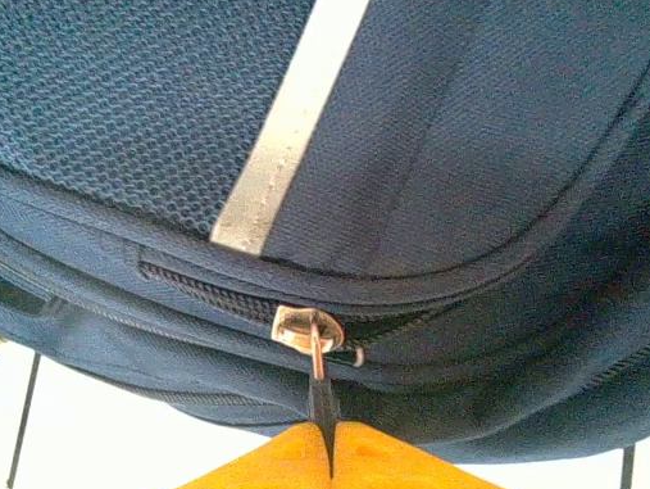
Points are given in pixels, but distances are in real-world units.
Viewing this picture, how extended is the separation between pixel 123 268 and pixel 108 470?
10.7 cm

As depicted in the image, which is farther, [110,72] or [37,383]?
[37,383]

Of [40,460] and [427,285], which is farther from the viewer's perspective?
[40,460]

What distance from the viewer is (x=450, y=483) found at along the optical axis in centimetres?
6.7

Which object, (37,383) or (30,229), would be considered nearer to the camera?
(30,229)

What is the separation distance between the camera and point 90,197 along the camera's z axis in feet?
0.30

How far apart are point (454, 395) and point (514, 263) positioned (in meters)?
0.04

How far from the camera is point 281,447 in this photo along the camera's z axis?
0.08 metres

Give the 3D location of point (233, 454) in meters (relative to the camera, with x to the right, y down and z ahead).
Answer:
(-0.030, 0.070, 0.165)

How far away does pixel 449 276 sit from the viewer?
0.10 metres

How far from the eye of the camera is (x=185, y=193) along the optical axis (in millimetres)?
94

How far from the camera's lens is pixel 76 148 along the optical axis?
9.4 cm

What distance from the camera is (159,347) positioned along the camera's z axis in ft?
0.39

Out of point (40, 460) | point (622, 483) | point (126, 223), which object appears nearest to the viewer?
point (126, 223)

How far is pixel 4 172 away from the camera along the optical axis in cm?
9.3

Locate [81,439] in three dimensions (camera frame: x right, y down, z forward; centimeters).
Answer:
(-8.6, 6.9, 17.4)

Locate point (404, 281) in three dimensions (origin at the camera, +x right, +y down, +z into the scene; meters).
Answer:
(0.015, 0.007, 0.098)

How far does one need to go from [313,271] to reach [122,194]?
0.125 feet

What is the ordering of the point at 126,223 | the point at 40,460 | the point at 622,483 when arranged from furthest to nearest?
the point at 40,460 → the point at 622,483 → the point at 126,223

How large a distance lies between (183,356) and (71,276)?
31 mm

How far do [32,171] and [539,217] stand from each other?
97 millimetres

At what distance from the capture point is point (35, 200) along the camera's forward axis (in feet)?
0.30

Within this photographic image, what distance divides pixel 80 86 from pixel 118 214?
0.03m
